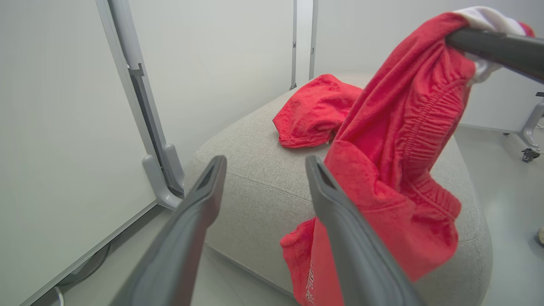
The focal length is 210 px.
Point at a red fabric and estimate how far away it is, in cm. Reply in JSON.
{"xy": [307, 121], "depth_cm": 37.0}
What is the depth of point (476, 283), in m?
0.247
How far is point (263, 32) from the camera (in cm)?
106.6
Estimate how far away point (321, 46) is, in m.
1.390
